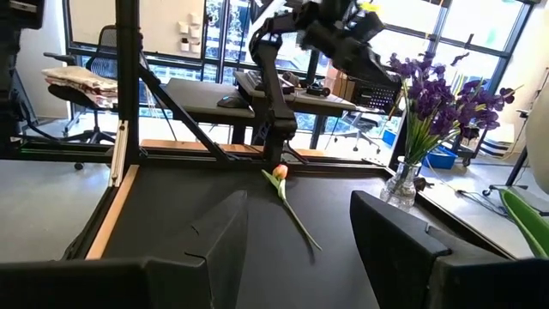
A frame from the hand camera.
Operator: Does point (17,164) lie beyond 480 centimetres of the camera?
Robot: no
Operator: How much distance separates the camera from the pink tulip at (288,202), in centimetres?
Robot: 63.0 centimetres
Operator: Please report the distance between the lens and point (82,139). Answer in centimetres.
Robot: 250.4 centimetres
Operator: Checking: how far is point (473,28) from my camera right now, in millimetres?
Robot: 3919 millimetres
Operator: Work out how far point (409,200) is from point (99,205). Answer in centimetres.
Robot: 61.7 centimetres
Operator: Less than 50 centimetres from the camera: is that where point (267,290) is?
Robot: yes
